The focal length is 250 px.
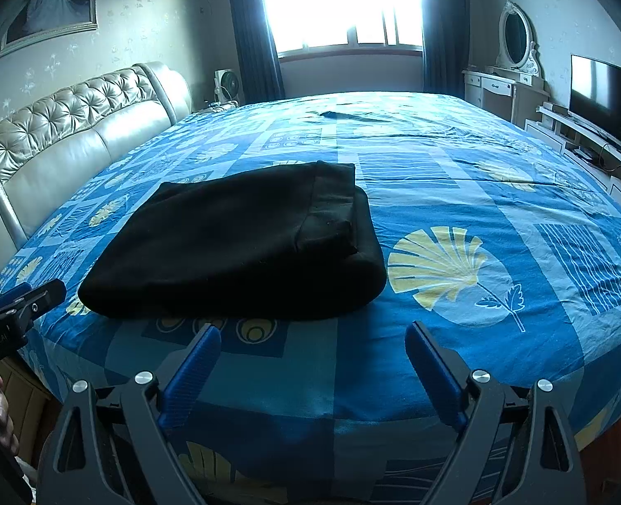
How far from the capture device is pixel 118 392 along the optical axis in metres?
0.055

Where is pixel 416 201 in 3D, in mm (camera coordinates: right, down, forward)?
(135, -66, 300)

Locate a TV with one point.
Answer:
[602,92]

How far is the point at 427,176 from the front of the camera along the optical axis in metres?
0.350

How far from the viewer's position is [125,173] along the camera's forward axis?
0.719 m

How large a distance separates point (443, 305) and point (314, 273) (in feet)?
0.354

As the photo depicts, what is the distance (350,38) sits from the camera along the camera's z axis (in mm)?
2191

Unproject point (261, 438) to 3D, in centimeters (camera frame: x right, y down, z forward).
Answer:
(-3.1, 11.5, 12.4)

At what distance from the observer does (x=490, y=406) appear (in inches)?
1.99

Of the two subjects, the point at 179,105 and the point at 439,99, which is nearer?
the point at 439,99

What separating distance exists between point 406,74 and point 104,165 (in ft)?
10.214

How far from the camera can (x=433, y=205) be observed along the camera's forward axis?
0.290 meters

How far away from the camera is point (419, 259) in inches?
8.86

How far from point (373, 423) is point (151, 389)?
12.5 centimetres

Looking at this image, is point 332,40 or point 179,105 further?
point 332,40

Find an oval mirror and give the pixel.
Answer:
(515, 59)

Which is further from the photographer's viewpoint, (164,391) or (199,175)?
(199,175)

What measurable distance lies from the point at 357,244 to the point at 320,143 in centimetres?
41.8

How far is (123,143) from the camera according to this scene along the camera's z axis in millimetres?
968
